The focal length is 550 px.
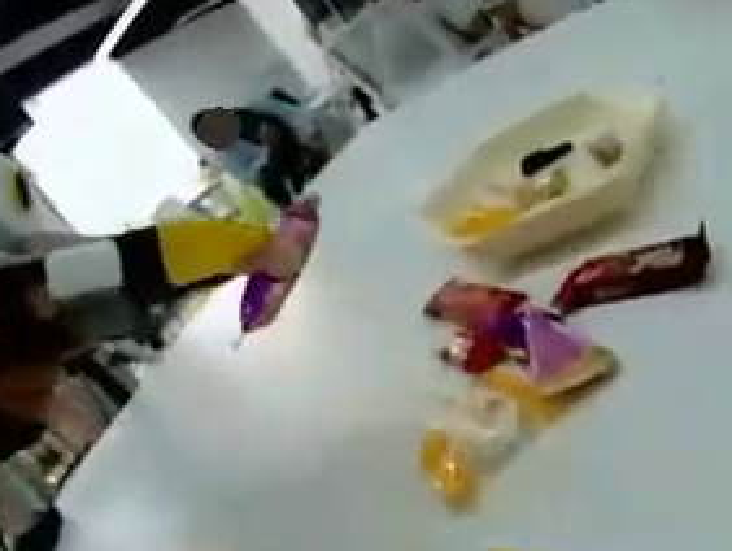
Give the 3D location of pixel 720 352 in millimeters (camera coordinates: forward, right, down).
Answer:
(200, 152, 31)

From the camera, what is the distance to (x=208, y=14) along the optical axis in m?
5.207

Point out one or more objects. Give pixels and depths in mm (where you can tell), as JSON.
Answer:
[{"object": "tray", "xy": [624, 149]}, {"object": "red packet", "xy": [634, 269], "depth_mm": 260}, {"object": "yellow snack", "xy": [450, 450], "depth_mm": 239}, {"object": "purple packet", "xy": [276, 258], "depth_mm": 245}]

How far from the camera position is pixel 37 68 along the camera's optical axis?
424.4cm

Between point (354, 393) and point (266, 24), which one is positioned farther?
point (266, 24)

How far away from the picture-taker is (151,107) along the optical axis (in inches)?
190.77

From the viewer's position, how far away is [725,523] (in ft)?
0.467

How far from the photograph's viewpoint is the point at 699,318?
0.223 metres

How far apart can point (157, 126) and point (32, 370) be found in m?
5.203

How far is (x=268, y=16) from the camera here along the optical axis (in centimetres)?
520.0

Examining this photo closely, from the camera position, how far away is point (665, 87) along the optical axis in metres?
0.436

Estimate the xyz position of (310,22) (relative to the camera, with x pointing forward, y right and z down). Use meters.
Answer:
(3.794, -0.418, -1.895)

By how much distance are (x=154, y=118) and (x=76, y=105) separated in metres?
0.786

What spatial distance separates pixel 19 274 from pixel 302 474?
0.685 feet

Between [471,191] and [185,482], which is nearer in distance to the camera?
[185,482]

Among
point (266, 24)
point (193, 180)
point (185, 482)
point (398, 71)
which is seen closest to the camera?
point (185, 482)

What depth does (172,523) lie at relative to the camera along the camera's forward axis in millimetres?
376

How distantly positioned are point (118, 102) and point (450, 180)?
16.835ft
